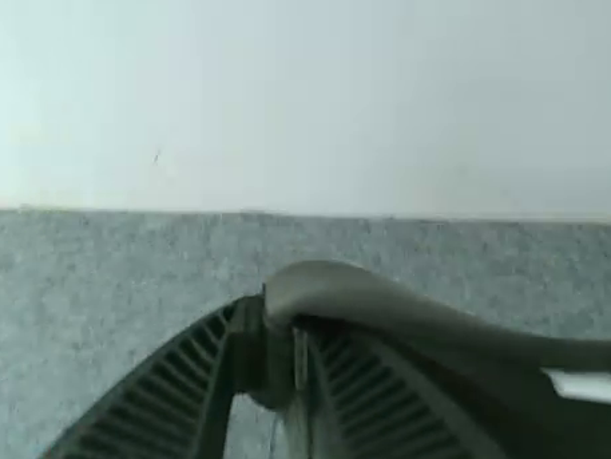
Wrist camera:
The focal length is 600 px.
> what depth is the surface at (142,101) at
Approximately 15.7 in.
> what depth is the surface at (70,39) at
Approximately 14.6 in.
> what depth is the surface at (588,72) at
Approximately 14.7 in.
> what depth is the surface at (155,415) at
Approximately 3.7 in.
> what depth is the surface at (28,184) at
Approximately 17.8 in.
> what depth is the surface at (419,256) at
Approximately 17.1 in.
